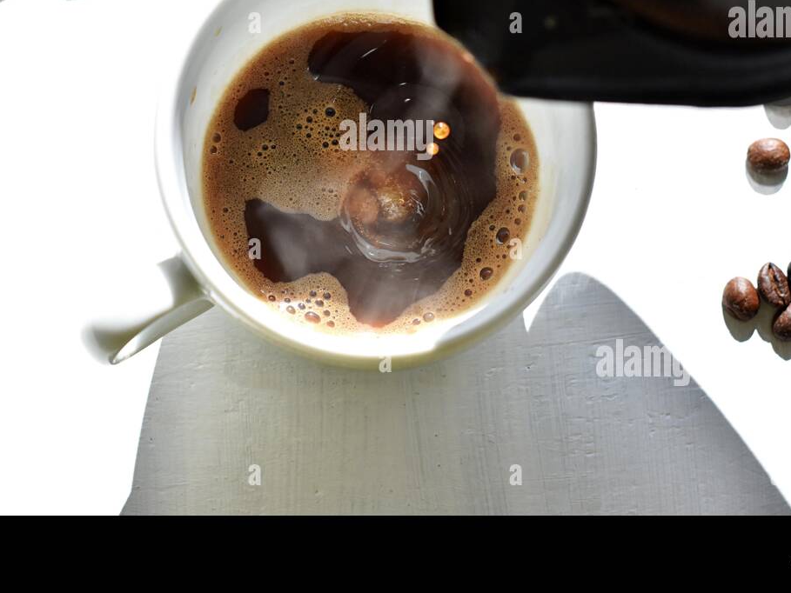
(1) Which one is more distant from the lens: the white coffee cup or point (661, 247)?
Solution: point (661, 247)
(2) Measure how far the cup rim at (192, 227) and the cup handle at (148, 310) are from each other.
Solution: 18 millimetres
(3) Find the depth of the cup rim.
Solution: 323 millimetres
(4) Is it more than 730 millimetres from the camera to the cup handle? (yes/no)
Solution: no
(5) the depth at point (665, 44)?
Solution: 270 millimetres
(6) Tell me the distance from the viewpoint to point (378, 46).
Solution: 359 millimetres
